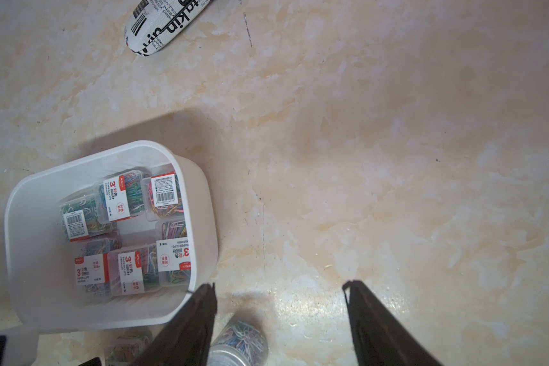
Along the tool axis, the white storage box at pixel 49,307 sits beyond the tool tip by 107 mm.
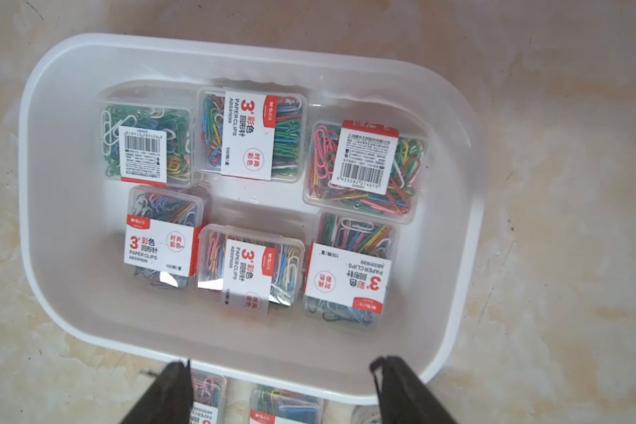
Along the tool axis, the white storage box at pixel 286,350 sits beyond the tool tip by 88 mm.
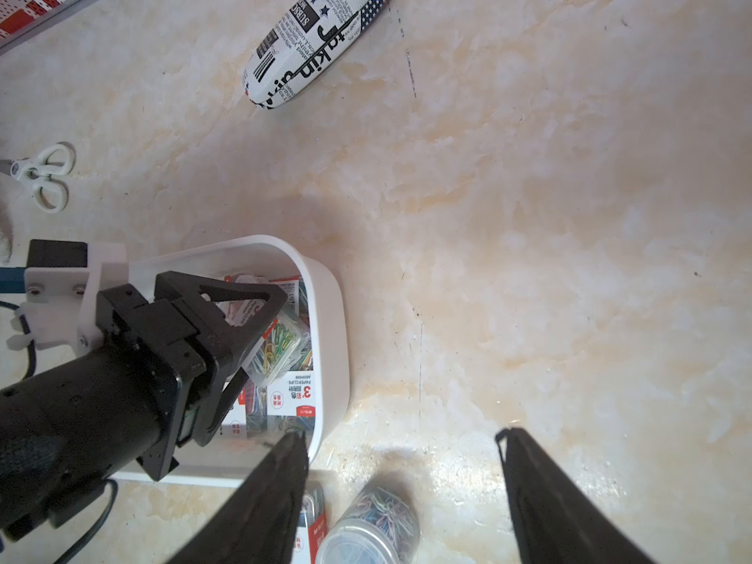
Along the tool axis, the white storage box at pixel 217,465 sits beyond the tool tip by 96 mm.
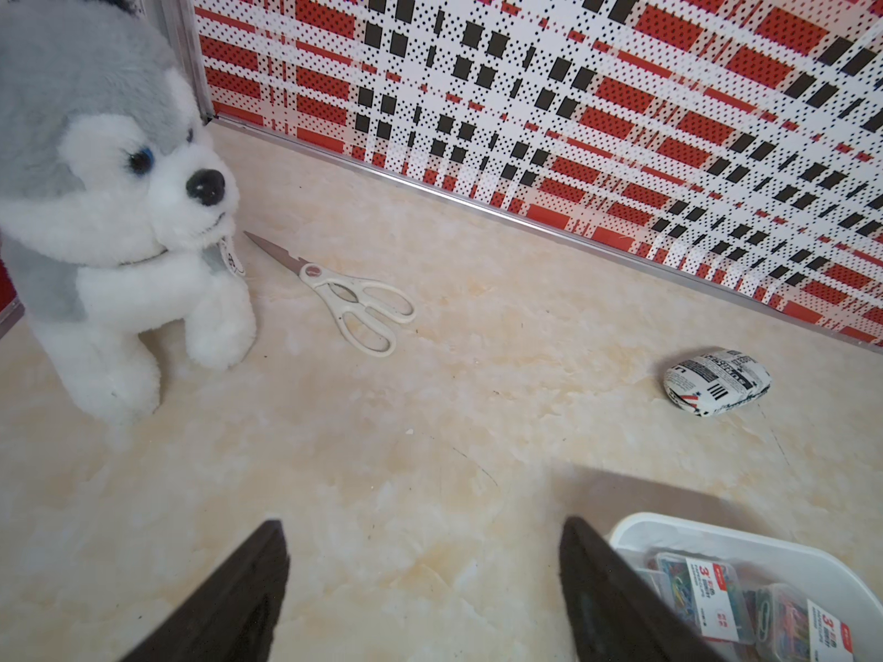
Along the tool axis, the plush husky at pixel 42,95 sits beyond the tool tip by 102 mm.
